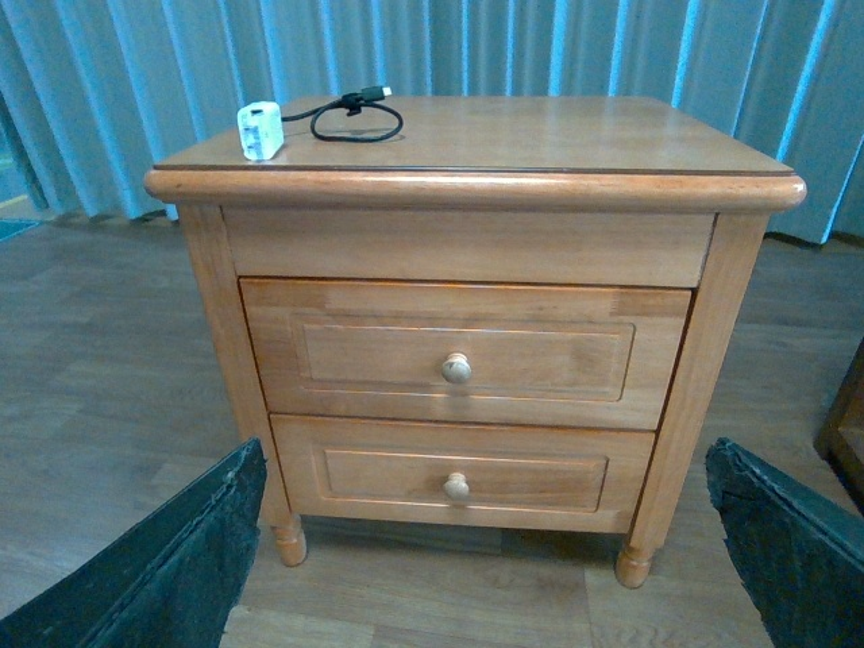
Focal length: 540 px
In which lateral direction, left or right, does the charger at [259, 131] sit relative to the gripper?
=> left
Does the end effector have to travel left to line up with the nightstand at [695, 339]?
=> nope
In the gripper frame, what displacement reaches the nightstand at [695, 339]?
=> right: 8.2 inches, down: 6.2 inches, forward: 12.0 inches
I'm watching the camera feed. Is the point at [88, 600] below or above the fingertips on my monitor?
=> below
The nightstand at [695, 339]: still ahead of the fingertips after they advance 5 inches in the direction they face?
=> yep
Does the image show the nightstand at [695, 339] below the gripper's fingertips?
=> nope
